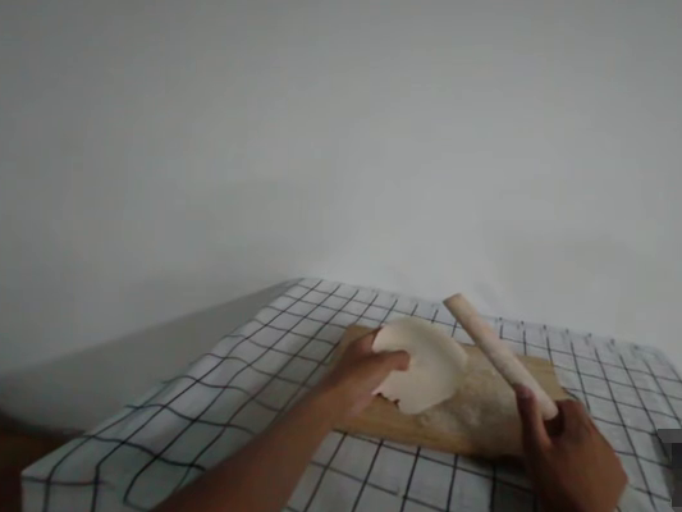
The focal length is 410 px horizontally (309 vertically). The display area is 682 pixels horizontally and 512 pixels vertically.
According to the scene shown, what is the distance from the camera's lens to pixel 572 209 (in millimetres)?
623

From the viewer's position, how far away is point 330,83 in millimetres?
627

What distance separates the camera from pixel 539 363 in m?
0.605

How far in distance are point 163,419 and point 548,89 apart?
741mm

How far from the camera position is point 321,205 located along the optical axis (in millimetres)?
741

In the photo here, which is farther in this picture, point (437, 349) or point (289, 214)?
point (289, 214)

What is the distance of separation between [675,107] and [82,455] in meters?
0.903

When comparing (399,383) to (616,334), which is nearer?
(399,383)

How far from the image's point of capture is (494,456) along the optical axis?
465 mm

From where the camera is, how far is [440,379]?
0.513 metres

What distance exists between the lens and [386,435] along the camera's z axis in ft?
1.553

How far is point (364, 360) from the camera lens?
1.567 feet

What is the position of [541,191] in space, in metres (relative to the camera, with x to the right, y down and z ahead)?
(0.337, -0.141, 0.627)

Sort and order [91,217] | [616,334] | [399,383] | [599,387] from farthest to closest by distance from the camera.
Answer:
[91,217]
[616,334]
[599,387]
[399,383]

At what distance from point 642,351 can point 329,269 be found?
1.865ft

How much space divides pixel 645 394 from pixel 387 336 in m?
0.392

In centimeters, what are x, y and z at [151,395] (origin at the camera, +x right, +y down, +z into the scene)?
(-19.9, 19.2, 52.7)

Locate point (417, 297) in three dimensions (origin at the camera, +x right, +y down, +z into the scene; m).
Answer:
(0.146, 0.098, 0.778)

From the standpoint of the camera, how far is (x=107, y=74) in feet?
2.466

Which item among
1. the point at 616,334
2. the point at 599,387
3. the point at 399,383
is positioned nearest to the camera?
the point at 399,383

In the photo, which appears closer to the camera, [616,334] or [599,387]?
[599,387]

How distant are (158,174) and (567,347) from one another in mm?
846

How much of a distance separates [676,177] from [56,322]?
1.343m
